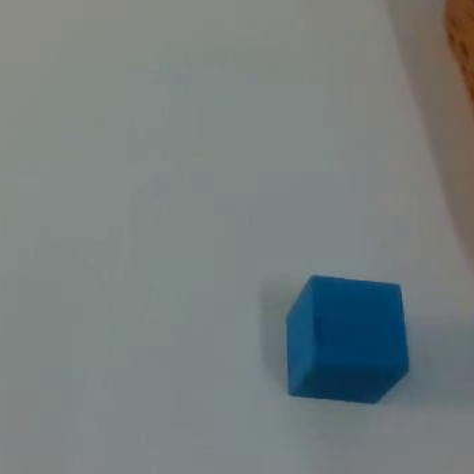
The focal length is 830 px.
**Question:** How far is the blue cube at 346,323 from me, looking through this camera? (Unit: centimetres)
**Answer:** Approx. 42.6 centimetres.

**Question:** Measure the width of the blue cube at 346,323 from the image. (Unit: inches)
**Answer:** Approx. 2.5 inches.

